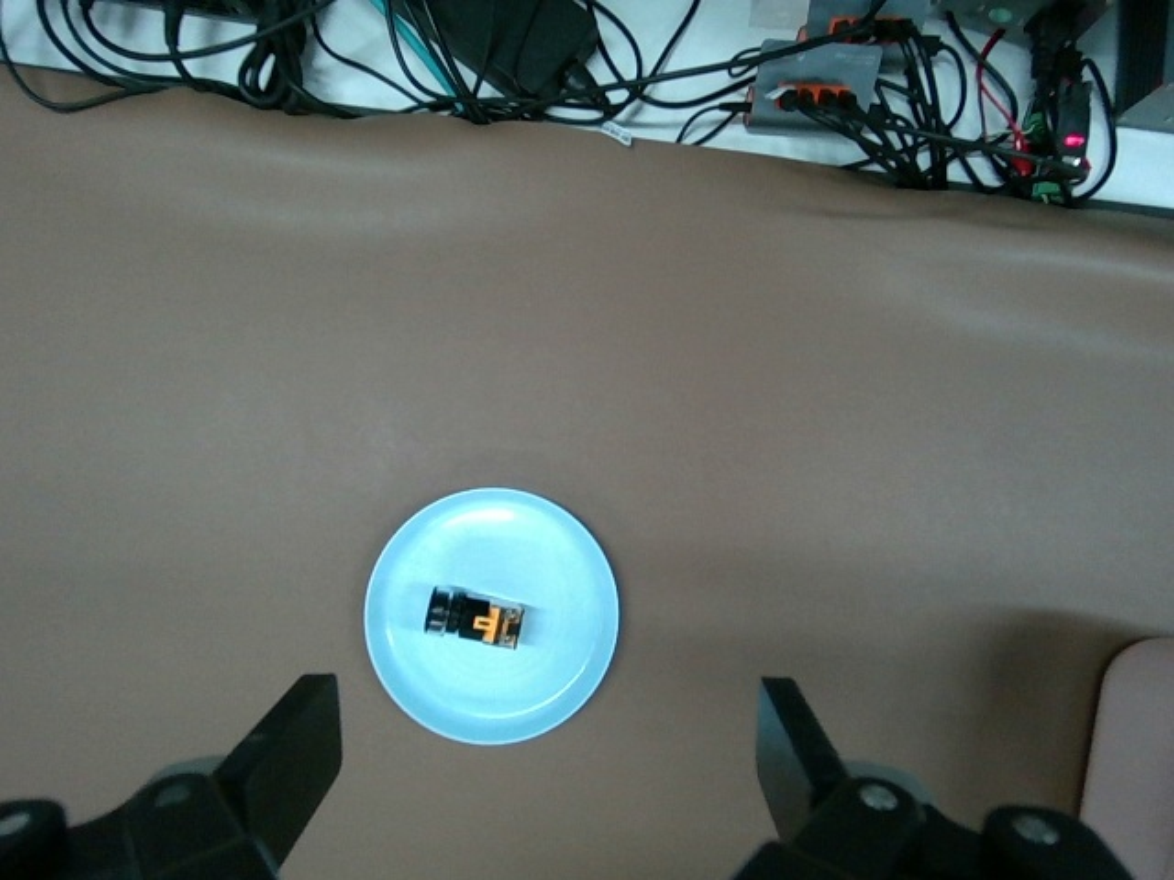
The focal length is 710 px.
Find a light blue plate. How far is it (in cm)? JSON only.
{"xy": [507, 545], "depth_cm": 53.6}
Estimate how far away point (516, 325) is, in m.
0.557
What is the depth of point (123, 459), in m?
0.542
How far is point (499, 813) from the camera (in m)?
0.525
